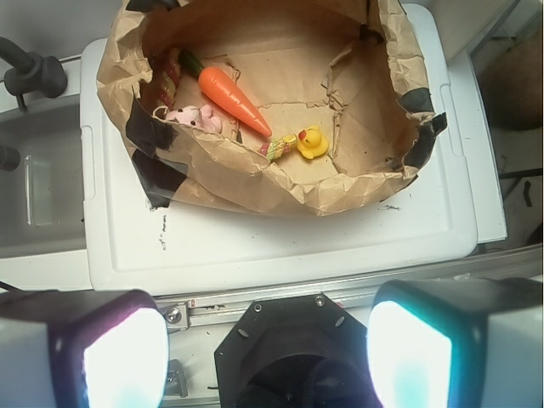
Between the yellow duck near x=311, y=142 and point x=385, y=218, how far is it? 11.0 centimeters.
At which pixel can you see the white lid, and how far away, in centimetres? x=280, y=246, 28.8 centimeters
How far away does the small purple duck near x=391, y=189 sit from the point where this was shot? I don't see any small purple duck in this image.
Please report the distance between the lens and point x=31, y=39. 29.3 centimeters.
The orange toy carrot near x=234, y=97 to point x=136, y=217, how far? 16.1 centimeters.
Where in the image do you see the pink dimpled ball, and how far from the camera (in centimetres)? No pink dimpled ball in view, so I can't say.
